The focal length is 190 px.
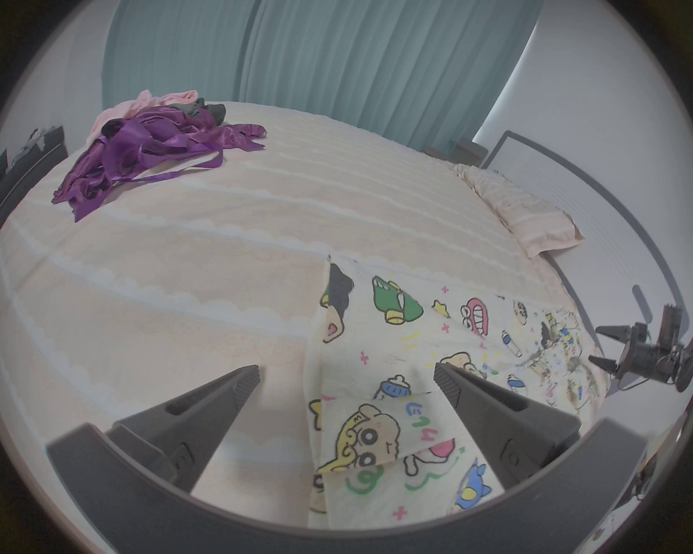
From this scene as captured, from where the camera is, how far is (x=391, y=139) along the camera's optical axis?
1187mm

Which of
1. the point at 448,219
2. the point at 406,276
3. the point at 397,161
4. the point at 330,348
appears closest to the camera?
the point at 330,348

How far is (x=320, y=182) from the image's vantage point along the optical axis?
0.845ft

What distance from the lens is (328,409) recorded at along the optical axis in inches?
3.65

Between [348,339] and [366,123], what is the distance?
58.46 inches

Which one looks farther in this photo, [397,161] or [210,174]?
[397,161]

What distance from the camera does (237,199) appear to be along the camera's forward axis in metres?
0.18

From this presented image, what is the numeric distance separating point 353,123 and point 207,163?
50.89 inches

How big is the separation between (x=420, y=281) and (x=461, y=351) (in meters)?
0.08

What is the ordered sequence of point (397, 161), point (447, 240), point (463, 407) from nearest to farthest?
1. point (463, 407)
2. point (447, 240)
3. point (397, 161)

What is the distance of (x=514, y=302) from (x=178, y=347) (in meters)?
0.38

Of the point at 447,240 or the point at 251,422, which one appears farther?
the point at 447,240

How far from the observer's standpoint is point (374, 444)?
81 mm

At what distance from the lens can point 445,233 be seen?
0.28m

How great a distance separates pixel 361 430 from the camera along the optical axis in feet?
0.28

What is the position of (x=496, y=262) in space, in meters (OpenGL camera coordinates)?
(0.289, 0.028, -0.299)

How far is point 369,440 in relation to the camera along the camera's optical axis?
82 millimetres

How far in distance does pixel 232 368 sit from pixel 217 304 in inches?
1.71

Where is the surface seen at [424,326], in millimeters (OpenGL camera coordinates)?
(62, -39, -137)

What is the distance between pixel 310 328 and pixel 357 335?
0.03 metres

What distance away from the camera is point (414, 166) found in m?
0.58

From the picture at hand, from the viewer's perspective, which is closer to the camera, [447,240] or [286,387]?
[286,387]

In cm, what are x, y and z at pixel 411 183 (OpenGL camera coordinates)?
(15.7, 22.3, -40.5)
